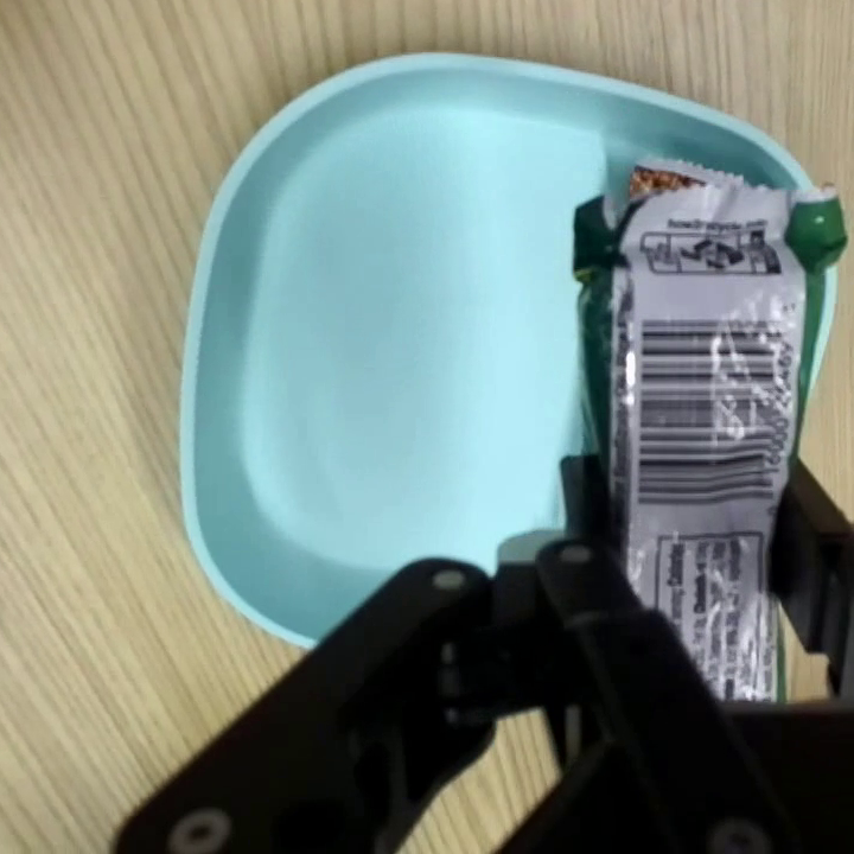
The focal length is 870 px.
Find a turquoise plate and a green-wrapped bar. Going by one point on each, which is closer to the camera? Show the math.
Turquoise plate: pixel (408, 332), depth ≈ 26.3 cm
Green-wrapped bar: pixel (705, 380), depth ≈ 14.5 cm
Compare the depths: 14.5 < 26.3
Closer: green-wrapped bar
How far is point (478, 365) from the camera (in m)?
0.274
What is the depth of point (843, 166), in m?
0.277
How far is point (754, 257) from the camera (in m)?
0.142
